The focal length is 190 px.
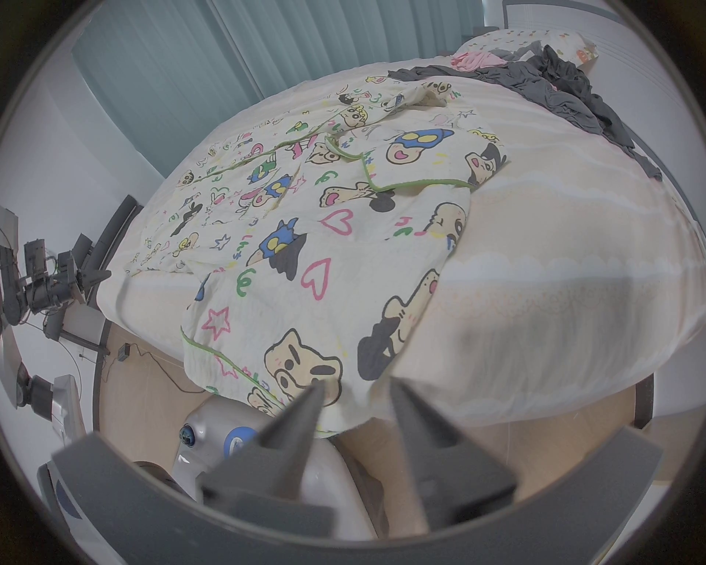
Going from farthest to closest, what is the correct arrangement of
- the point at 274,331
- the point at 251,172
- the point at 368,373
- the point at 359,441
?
the point at 359,441, the point at 251,172, the point at 274,331, the point at 368,373

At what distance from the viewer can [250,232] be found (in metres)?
0.15

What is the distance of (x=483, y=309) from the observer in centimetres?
8.4

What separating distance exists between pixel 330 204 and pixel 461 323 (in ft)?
0.40

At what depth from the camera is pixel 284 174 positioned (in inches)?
7.46

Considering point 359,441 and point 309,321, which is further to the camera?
point 359,441

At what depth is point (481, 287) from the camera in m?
0.09

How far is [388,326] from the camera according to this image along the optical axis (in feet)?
0.30

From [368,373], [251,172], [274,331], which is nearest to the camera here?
[368,373]

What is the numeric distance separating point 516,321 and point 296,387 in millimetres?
126

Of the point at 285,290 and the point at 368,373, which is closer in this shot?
the point at 368,373

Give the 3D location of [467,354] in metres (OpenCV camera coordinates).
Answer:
(0.056, 0.035, 0.081)

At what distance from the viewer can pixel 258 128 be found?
32.6cm

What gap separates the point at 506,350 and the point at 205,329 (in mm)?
199

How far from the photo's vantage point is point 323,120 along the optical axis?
0.793ft

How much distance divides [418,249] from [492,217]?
5.7 centimetres

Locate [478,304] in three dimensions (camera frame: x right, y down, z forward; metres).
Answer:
(0.064, 0.011, 0.086)

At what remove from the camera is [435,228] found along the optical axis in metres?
0.11

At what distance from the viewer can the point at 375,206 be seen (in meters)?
0.13

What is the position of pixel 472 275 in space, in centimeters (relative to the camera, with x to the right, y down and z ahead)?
(6.4, -0.4, 9.1)

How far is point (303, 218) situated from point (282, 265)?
0.04 metres

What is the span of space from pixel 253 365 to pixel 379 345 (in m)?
0.09
